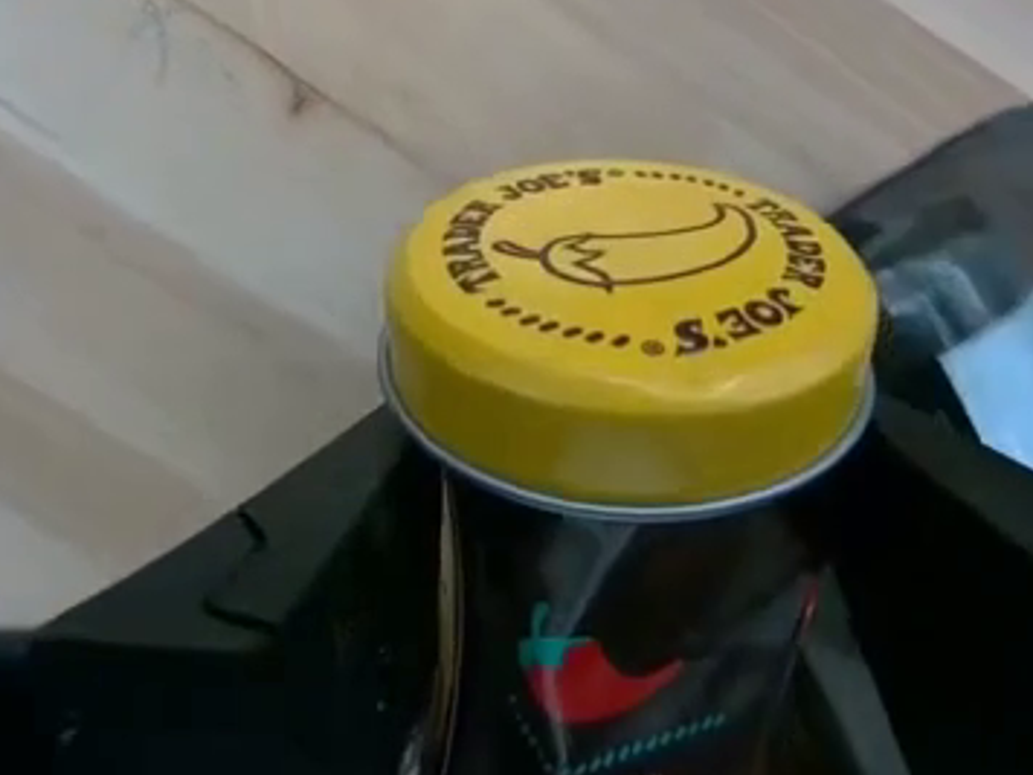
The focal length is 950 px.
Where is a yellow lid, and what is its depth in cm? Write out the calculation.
Position in the image: (636, 306)
Opposite edges: (390, 333), (871, 333)
Span in pixels = 871 − 390 = 481 px
Actual span ≈ 4.0 cm
Depth = focal length × actual span ÷ span in pixels = 950 × 4.0 ÷ 481 = 7.9 cm
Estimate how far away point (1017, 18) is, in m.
0.220
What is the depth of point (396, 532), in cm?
8.1
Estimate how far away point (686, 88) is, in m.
0.216
